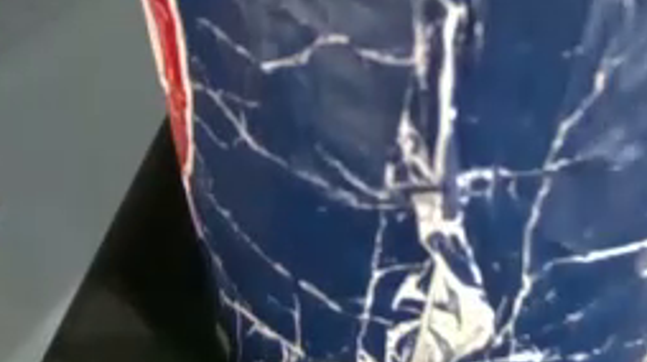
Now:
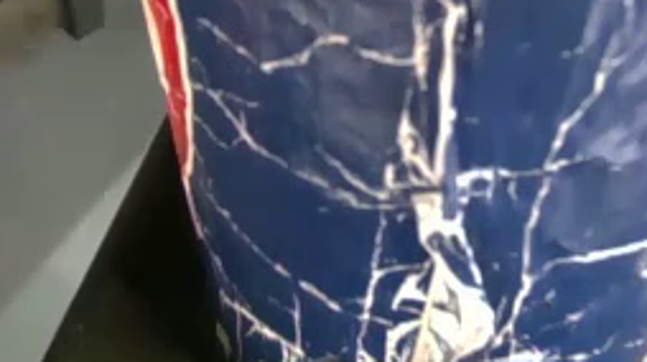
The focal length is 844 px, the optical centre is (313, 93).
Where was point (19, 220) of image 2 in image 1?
[10, 305]
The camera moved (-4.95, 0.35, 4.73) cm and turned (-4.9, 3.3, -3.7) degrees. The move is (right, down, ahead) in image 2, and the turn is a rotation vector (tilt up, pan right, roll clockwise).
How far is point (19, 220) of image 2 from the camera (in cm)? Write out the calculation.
In image 1: (10, 305)
Lens distortion: small
Corrected for the turn = (10, 305) rotated by (4.9, -3.3, 3.7) degrees = (-51, 212)
Shift in x = -51 − 19 = -70 px
Pixels from centre = -51 − 313 = -364 px
Depth = (focal length × move right − pixels from centre × move ahead) ÷ shift = (844 × (-4.95) − (-364) × 4.73) ÷ (-70) = (-4177.8 − (-1721.72)) ÷ (-70) = -2456.08 ÷ (-70) = 35.1 cm
